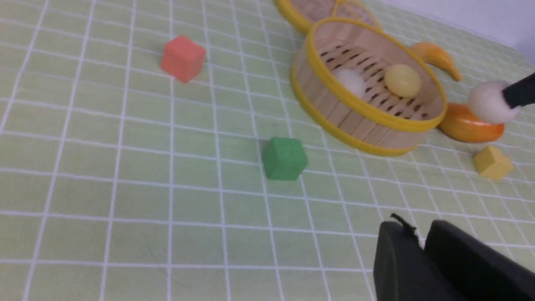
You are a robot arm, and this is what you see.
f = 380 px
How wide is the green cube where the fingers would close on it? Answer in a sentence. The width across the green cube works out to 5.2 cm.
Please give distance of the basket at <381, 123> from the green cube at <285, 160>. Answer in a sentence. The basket at <381, 123> and the green cube at <285, 160> are 14.9 cm apart.
